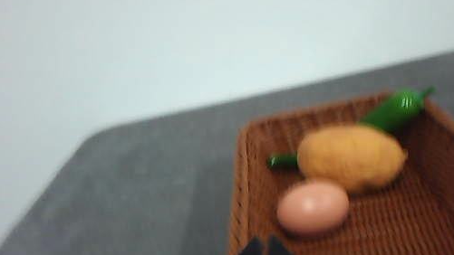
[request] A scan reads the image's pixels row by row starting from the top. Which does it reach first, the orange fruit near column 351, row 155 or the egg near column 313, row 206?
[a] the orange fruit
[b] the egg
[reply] [a]
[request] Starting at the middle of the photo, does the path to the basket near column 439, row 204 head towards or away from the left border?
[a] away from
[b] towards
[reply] [a]
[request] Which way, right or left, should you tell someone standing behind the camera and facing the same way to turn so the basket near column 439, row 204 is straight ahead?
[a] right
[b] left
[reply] [a]
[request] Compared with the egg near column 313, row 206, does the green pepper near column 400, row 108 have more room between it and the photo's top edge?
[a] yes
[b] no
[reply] [b]
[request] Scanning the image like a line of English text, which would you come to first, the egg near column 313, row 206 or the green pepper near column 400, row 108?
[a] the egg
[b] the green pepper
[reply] [a]
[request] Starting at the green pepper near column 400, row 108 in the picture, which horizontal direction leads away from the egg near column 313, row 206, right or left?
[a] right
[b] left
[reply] [a]
